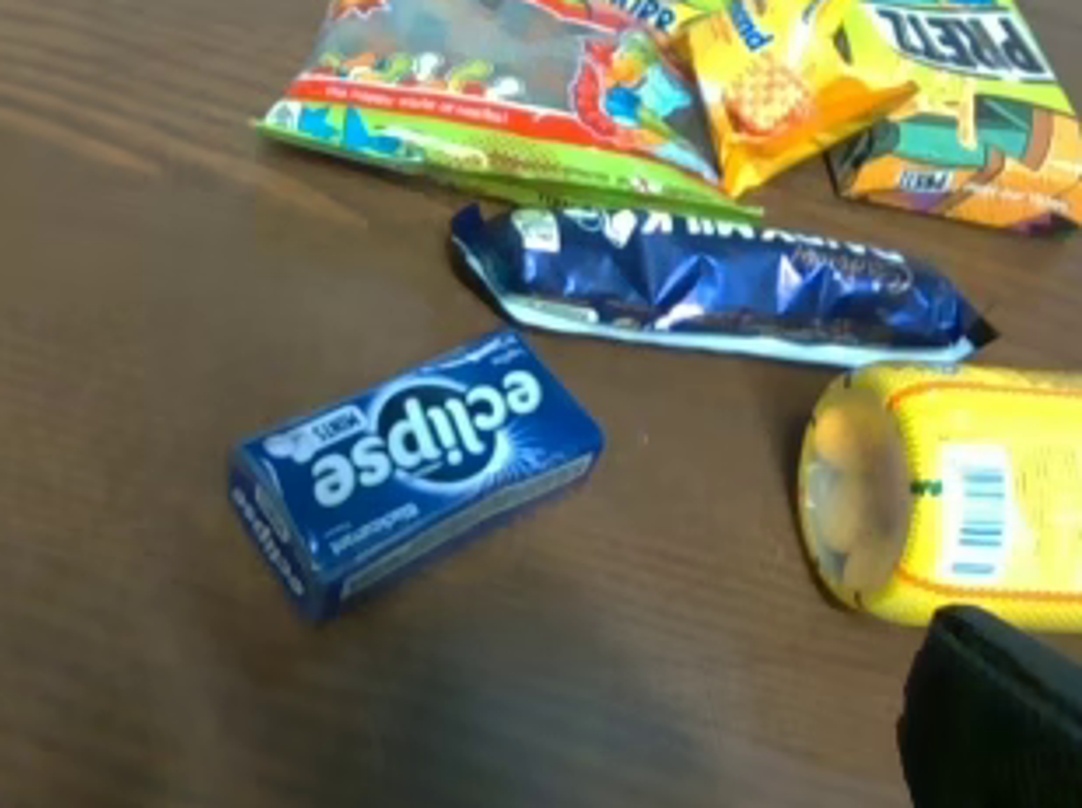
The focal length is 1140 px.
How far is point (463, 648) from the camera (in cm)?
24.3
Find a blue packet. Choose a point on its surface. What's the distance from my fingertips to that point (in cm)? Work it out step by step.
Where the fingertips would meet: pixel (365, 666), depth ~ 9.5 cm
Blue packet: pixel (653, 278), depth ~ 29.9 cm
Forward = object depth - fingertip depth = 29.9 - 9.5 = 20.4 cm
Right of the fingertips ~ 7.4 cm
Down from the fingertips ~ -3.0 cm
Distance = sqrt(forward**2 + right**2 + down**2) = sqrt(20.4**2 + 7.4**2 + (-3.0)**2) = 21.9 cm
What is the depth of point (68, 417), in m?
0.269
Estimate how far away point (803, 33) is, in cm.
34.8
